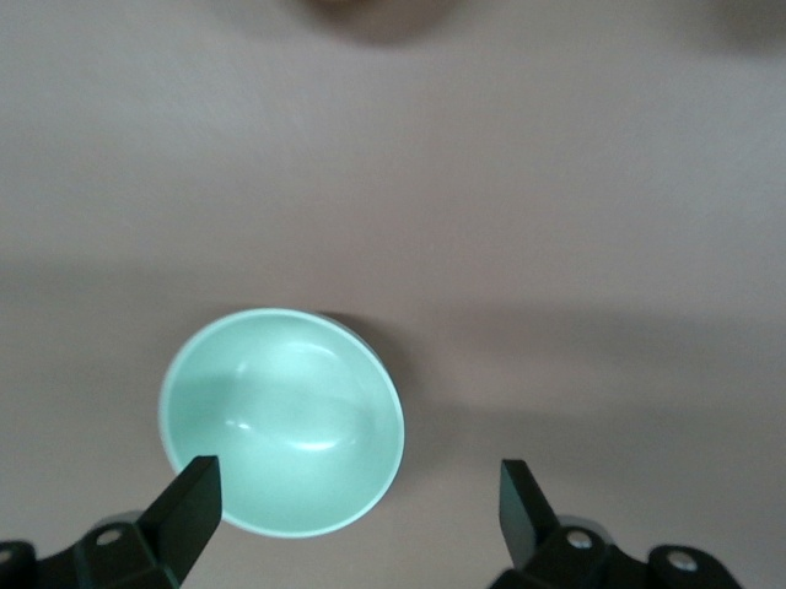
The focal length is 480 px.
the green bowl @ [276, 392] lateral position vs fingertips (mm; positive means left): 64
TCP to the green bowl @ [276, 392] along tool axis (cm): 14.0
